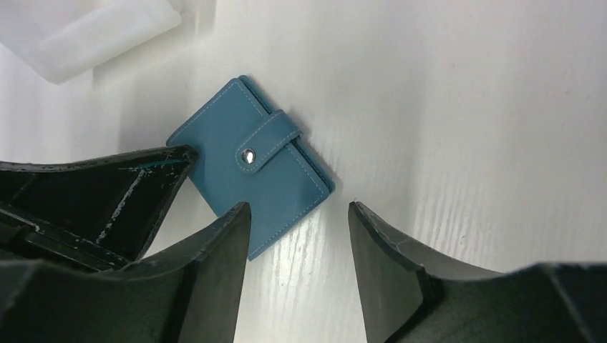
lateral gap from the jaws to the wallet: 29mm to the left.
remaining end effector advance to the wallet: 49mm.
